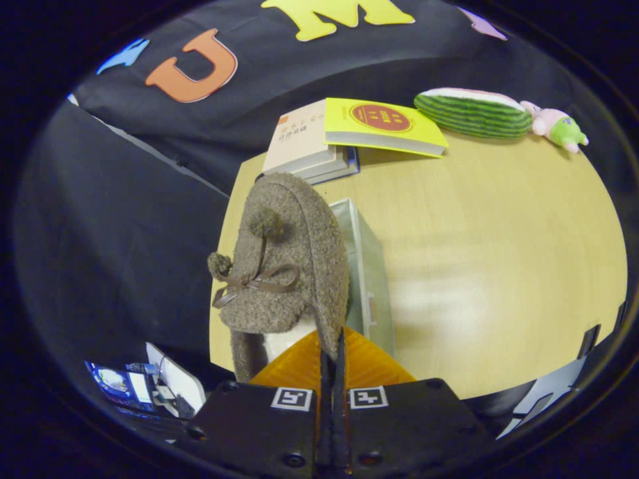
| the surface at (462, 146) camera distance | 14.6 inches |
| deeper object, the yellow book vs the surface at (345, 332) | the yellow book |
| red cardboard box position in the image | not in view |
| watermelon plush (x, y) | (473, 114) |
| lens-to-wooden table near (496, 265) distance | 10.1 inches |
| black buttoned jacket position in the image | black buttoned jacket not visible |
